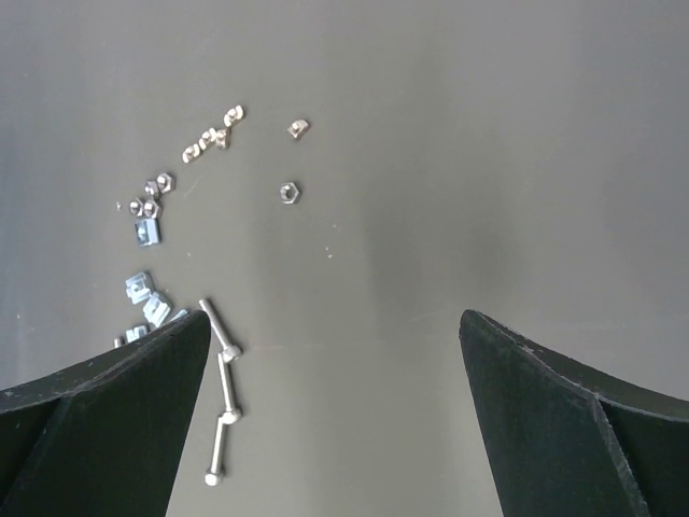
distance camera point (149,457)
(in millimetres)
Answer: 104
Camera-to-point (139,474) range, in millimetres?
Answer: 100
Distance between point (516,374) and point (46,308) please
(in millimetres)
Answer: 398
